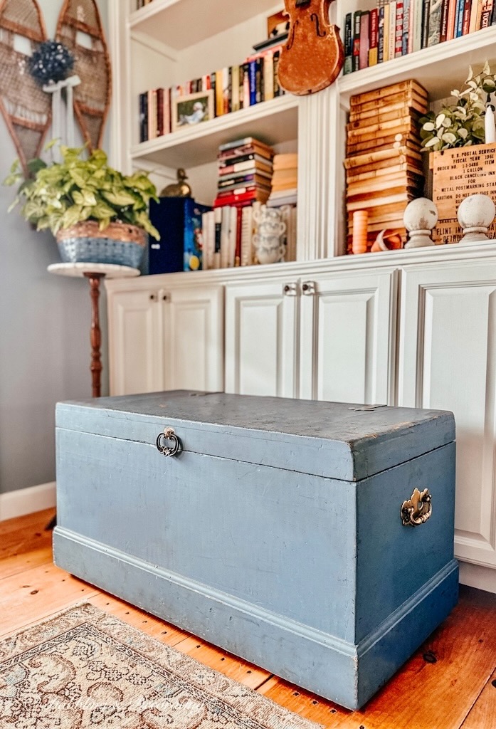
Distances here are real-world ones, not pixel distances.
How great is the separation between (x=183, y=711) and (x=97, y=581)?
1.72ft

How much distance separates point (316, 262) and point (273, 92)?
720 millimetres

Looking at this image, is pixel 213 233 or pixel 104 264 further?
pixel 213 233

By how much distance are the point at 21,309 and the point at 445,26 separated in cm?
165

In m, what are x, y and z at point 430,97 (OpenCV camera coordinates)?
(0.58, -0.85, 1.66)

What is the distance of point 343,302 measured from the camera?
1497mm

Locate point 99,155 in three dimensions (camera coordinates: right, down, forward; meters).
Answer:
(-0.49, -0.69, 1.73)

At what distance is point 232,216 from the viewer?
1999 millimetres

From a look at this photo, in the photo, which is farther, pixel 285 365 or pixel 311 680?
pixel 285 365

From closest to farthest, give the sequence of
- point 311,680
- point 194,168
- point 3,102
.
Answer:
point 311,680 → point 3,102 → point 194,168

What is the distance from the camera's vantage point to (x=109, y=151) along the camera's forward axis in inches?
87.8

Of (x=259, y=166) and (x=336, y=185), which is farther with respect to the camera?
(x=259, y=166)

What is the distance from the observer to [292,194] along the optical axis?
1876mm

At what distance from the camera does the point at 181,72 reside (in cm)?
239

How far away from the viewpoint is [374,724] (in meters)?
0.87

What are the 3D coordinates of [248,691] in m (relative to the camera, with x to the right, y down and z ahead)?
(0.00, 0.58, 0.93)

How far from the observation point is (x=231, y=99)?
6.43 ft

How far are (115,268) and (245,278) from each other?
44cm

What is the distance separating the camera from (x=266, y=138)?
6.70 feet

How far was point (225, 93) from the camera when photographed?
1975 millimetres

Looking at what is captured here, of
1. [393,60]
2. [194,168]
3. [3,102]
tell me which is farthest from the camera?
[194,168]

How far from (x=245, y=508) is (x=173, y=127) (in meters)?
1.71

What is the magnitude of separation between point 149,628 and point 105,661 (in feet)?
0.48
